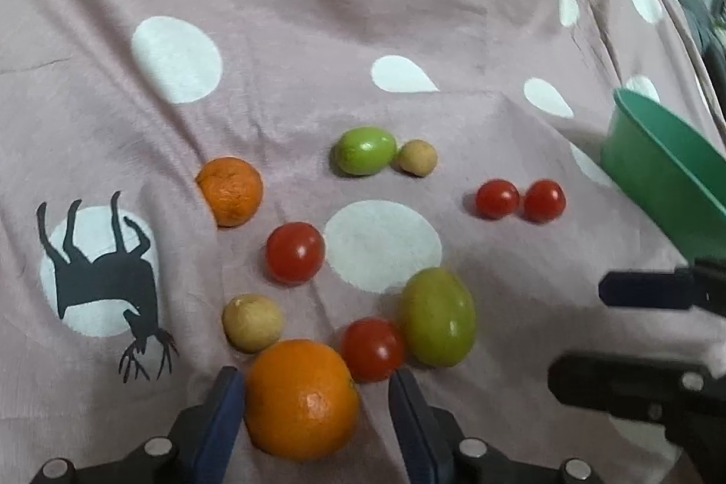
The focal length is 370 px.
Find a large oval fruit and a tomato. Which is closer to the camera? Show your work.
Large oval fruit: pixel (439, 319), depth: about 14.4 cm
Tomato: pixel (293, 247), depth: about 17.6 cm
Compare the depths: 14.4 < 17.6
Closer to the camera: large oval fruit
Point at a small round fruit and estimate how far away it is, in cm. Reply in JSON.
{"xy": [254, 322], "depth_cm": 15.6}
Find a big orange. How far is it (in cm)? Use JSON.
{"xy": [299, 389], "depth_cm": 11.7}
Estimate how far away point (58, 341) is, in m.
0.15
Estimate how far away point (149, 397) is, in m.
0.15
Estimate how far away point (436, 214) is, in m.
0.22
